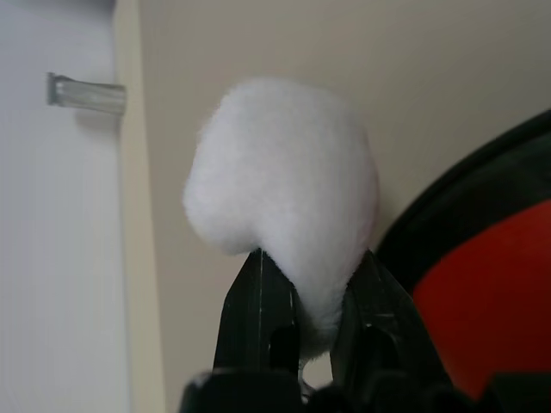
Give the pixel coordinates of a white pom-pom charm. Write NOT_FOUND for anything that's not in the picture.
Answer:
<284, 202>
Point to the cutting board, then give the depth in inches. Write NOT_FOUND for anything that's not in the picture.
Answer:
NOT_FOUND
